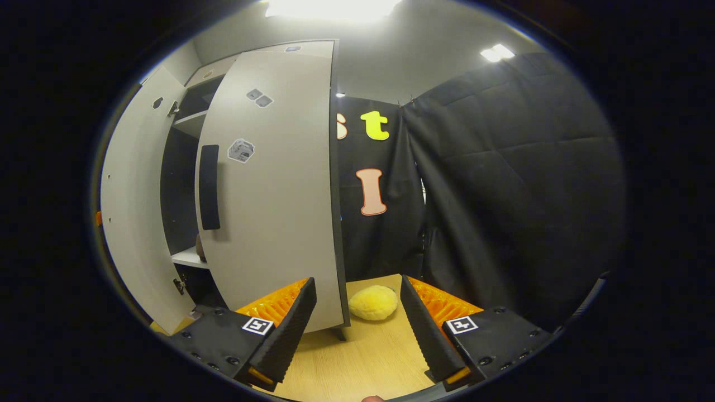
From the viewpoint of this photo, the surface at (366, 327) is 46.2 centimeters away.
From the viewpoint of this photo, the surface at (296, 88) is 26.8 centimeters away.
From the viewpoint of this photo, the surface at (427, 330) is 7.0 centimeters away.
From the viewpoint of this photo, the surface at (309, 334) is 39.5 centimeters away.
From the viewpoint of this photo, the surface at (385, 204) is 113.3 centimeters away.
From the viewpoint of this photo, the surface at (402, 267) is 113.3 centimeters away.
